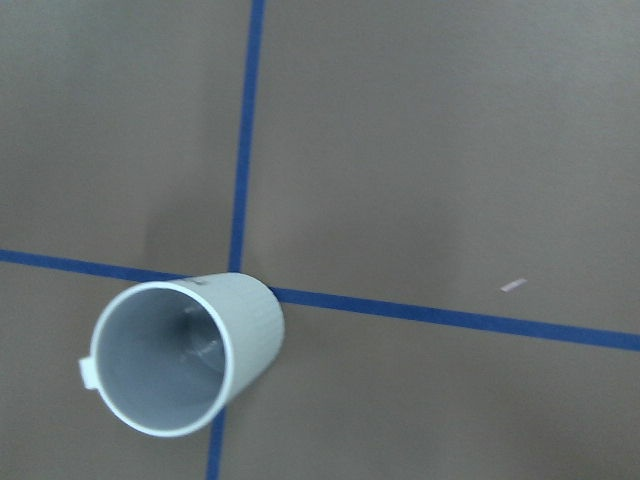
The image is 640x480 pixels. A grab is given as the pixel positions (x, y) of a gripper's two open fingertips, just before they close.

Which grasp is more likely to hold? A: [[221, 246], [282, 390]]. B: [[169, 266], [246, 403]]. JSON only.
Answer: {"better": "B", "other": "slips"}

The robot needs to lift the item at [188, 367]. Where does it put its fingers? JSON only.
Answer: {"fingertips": [[198, 269], [249, 390]]}

